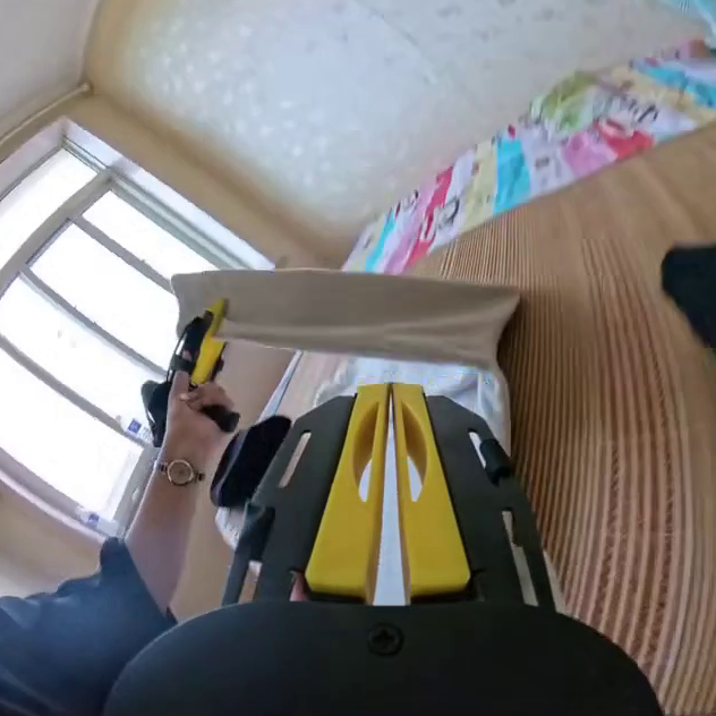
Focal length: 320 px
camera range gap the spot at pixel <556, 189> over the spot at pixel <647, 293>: 10.8 in
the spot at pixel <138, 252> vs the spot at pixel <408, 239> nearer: the spot at pixel <408, 239>
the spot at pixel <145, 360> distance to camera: 58.5 in
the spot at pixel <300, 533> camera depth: 2.6 in
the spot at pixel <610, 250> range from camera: 14.1 in
